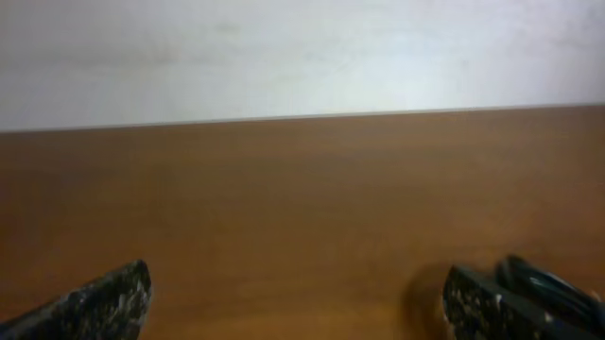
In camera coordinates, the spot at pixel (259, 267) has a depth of 0.310 m.
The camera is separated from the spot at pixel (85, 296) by 0.069 m.
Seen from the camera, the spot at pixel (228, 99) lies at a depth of 0.596 m.
